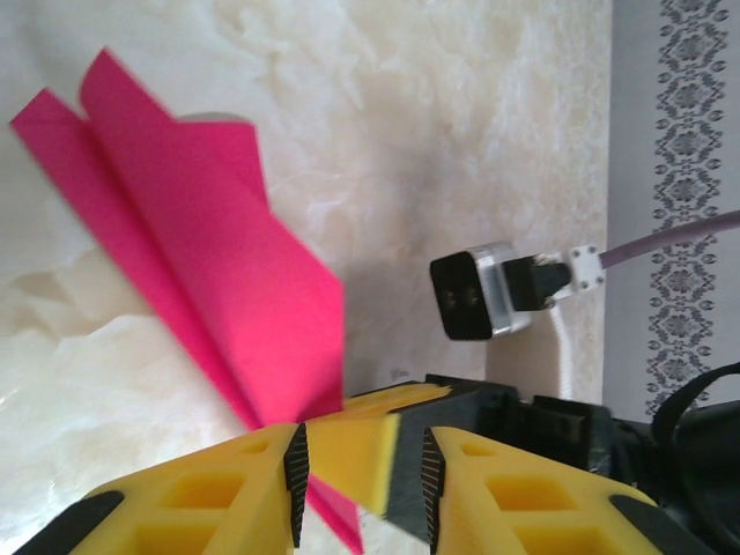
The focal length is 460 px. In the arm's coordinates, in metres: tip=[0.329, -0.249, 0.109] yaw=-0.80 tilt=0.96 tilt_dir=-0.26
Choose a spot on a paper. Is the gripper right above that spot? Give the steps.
Paper: pixel (220, 254)
Where the gripper would land: (153, 377)
Gap right in the picture ≈ 0.014 m
Gap up in the picture ≈ 0.042 m
Picture right, in the arm's axes = (cos(yaw), sin(yaw)) = (cos(-0.80), sin(-0.80)) = (0.697, -0.717)
Picture up, in the arm's axes = (-sin(yaw), cos(yaw)) = (0.717, 0.697)
Move = gap right × picture right + gap up × picture up = 0.014 × (0.697, -0.717) + 0.042 × (0.717, 0.697) = (0.040, 0.019) m
Target = tip + move = (0.329, -0.249) + (0.040, 0.019) = (0.369, -0.230) m
Distance to move = √(0.040² + 0.019²) = 0.044 m
Lined up (within 0.02 m)? 0.044 ≥ 0.02, so no
